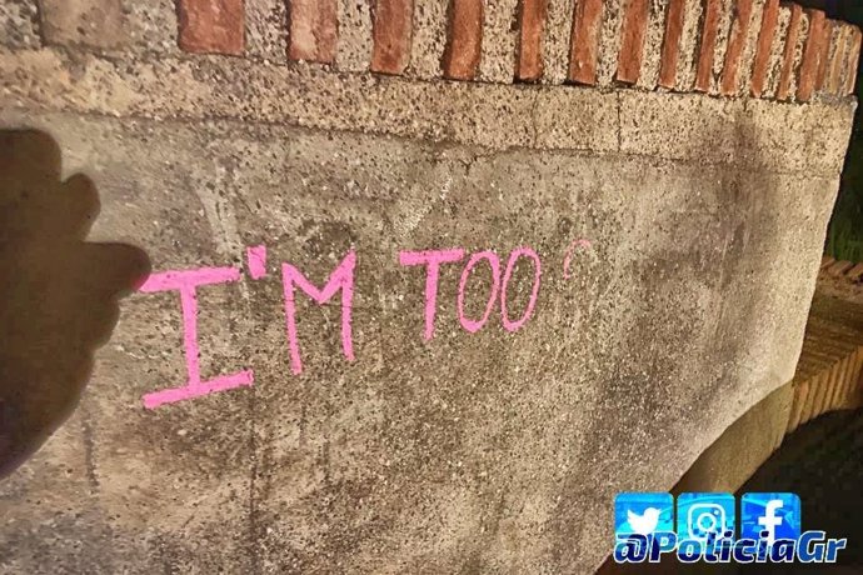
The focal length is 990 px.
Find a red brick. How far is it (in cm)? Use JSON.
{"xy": [812, 55], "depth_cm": 140.2}
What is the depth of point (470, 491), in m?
1.22
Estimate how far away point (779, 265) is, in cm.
151.6
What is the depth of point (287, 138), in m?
0.97
